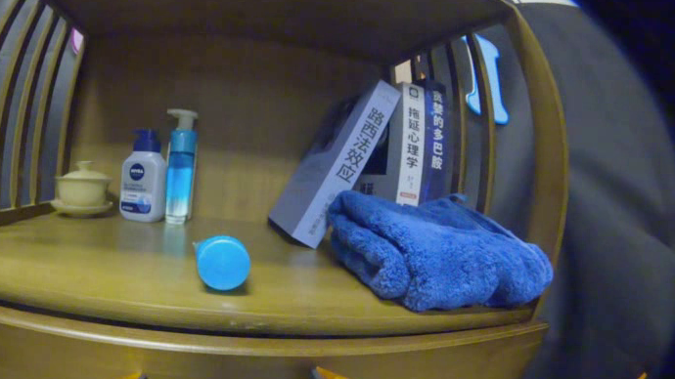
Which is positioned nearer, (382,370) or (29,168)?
(382,370)

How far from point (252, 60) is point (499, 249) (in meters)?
0.494

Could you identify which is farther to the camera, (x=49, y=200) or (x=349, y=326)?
(x=49, y=200)

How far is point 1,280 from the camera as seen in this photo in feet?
0.323

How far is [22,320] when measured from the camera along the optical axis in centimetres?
8.1

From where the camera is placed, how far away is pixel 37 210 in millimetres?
286

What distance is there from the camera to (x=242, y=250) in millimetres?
174

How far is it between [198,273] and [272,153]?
354 mm

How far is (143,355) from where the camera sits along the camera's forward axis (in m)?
0.102

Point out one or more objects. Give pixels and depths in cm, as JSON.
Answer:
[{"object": "countertop", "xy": [105, 273], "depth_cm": 15.7}, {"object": "folded blue towel", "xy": [437, 255], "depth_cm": 20.2}, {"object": "lidded cream cup", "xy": [83, 186], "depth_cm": 31.8}]

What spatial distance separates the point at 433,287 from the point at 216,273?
0.449 feet

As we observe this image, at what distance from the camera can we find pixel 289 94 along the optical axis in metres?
0.536

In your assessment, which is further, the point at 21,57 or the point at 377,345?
the point at 21,57

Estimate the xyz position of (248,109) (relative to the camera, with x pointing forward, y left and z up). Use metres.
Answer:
(0.510, 0.136, 0.157)

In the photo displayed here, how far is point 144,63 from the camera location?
0.442m

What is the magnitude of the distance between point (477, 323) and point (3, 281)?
325 mm

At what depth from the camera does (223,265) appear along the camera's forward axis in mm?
170

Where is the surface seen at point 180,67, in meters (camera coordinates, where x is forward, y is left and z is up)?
(0.466, 0.238, 0.253)
